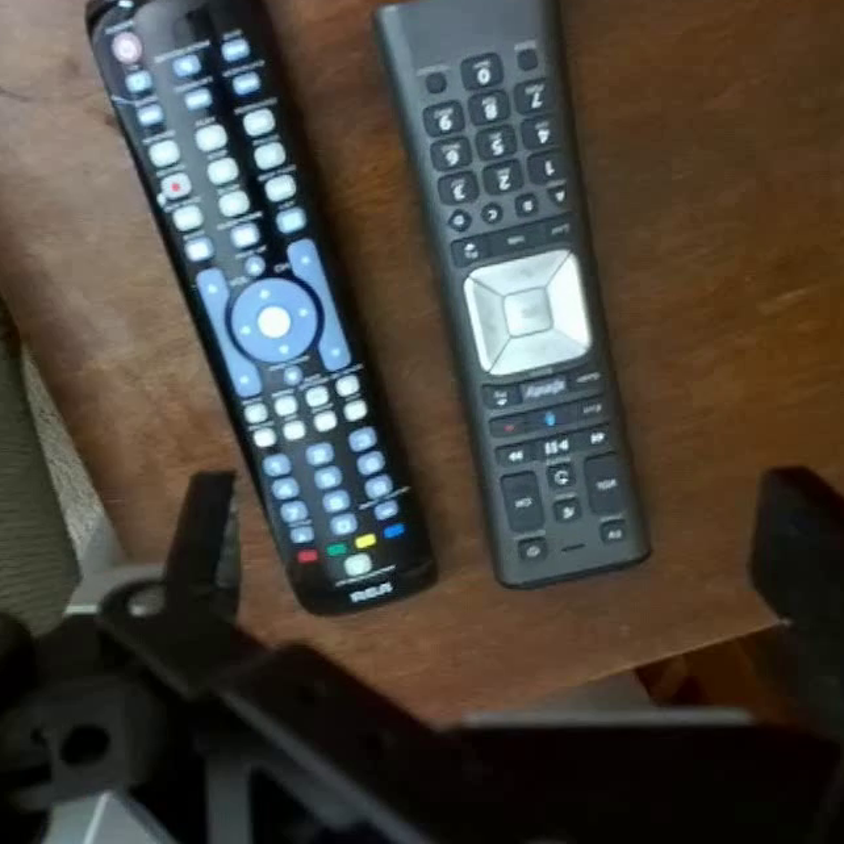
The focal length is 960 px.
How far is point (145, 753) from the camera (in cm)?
11.6
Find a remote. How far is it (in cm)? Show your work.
Location: (468, 40)
Endpoints: (442, 296), (595, 263)
Size in the image = sqrt((595 - 442)^2 + (296 - 263)^2) = 157 px
Physical size ≈ 4.8 cm
Depth = focal length * physical size / size in the image = 960 * 4.8 / 157 = 29.4 cm
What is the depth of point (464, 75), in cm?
28.5
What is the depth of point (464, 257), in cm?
30.0
